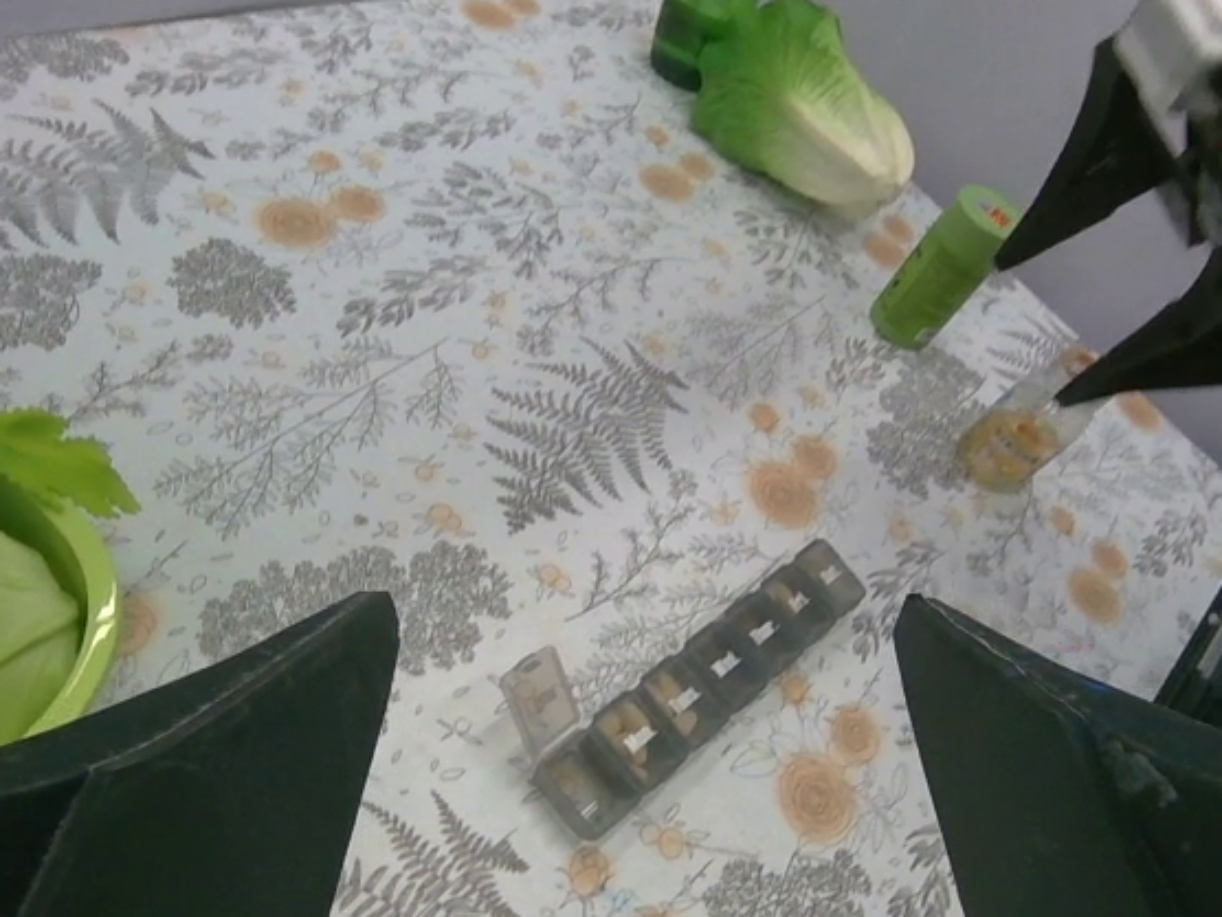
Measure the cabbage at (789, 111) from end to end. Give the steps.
True size ≈ 16.3 cm
Endpoints: (737, 29), (856, 216)
Size in pixels = √((856 − 737)² + (216 − 29)²) = 222 px
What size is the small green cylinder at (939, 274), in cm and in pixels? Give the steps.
True size ≈ 11.5 cm
Endpoints: (886, 339), (1003, 199)
Size in pixels = √((1003 − 886)² + (339 − 199)²) = 182 px
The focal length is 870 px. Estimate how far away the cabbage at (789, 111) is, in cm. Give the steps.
Depth = focal length × true size / size in pixels = 870 × 16.3 / 222 = 63.9 cm
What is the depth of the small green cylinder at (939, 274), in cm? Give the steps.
Depth = focal length × true size / size in pixels = 870 × 11.5 / 182 = 55.0 cm
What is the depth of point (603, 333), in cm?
51.7
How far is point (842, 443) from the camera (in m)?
0.538
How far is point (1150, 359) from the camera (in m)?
0.372
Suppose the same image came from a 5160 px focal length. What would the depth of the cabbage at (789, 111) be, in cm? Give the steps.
Depth = focal length × true size / size in pixels = 5160 × 16.3 / 222 = 378.9 cm
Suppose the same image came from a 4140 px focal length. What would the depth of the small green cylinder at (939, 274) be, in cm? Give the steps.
Depth = focal length × true size / size in pixels = 4140 × 11.5 / 182 = 261.6 cm
